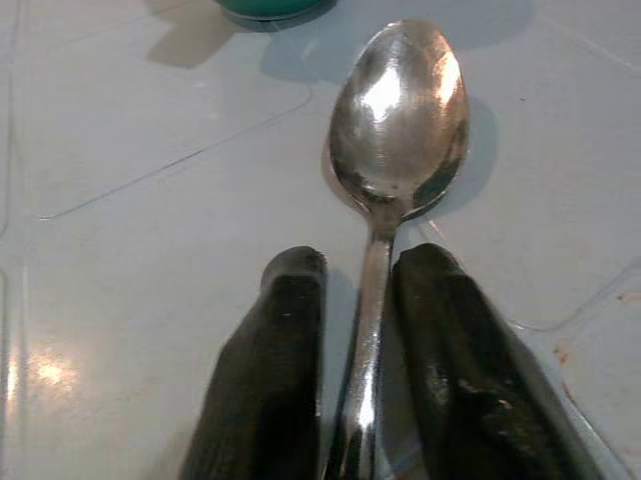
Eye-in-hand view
Question: Of the surface at (118, 47) and the surface at (135, 297), which one is farther from the camera?
Answer: surface at (118, 47)

Question: In this picture, how far from the camera is the metal spoon @ (399, 110)? Use cm.
Answer: 12.0

Question: What's the z-distance of the surface at (324, 30) from the camera? Use cm.
Answer: 17.8

Question: Which one's further back, the surface at (378, 263) or the surface at (430, 391)?
Answer: surface at (378, 263)

Question: Find the depth of the surface at (490, 90). Use cm.
Answer: 14.5

Question: What's the distance from my viewpoint to the surface at (525, 168)? Use cm.
Answer: 12.3

Question: How far apart are the surface at (135, 297) and the metal spoon @ (399, 110) in real space, point to point? Use cm.
Answer: 9.0

Question: How far apart, point to point, are the surface at (378, 263) and the surface at (490, 90)? Use cm.
Answer: 8.4

